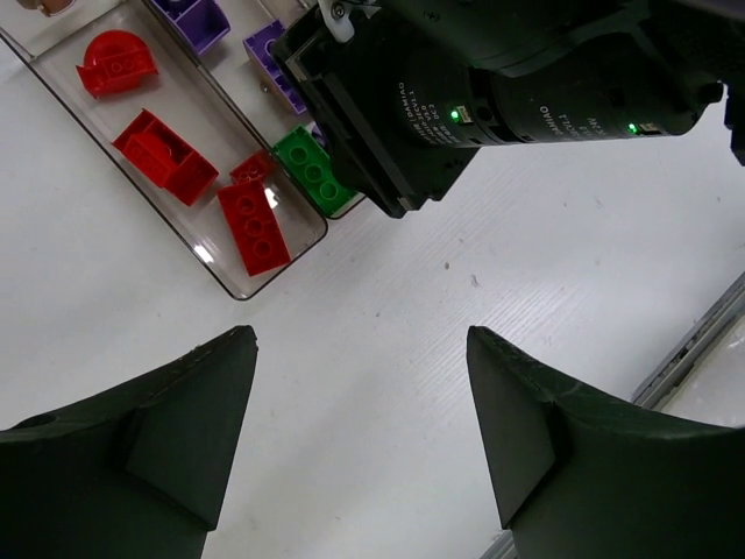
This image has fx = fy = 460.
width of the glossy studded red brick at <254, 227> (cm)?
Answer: 3.1 cm
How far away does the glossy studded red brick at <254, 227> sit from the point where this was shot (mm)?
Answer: 320 mm
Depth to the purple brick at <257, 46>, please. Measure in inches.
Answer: 12.7 in
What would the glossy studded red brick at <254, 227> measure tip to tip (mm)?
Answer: 63 mm
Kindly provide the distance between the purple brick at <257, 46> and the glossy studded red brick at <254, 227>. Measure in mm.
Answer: 130 mm
